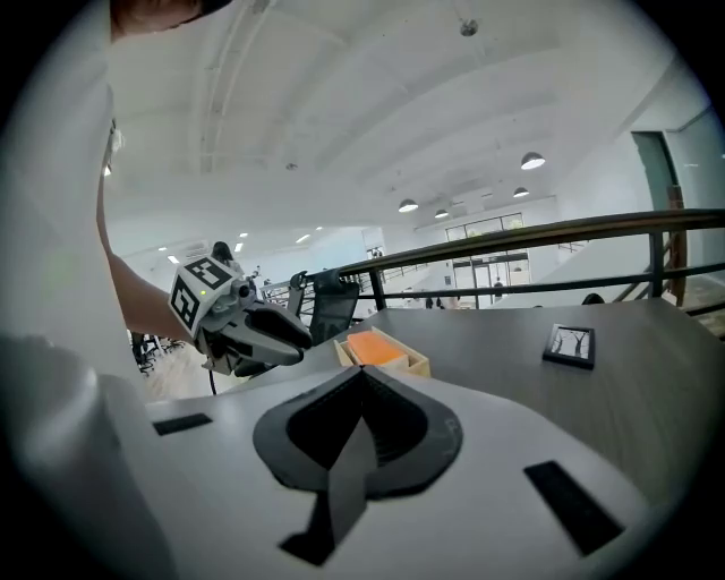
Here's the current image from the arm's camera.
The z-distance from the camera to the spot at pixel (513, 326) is 393 mm.
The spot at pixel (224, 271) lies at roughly 203 mm from the camera.
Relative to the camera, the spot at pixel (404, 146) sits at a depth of 3035 mm.
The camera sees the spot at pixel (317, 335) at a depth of 1184 mm.
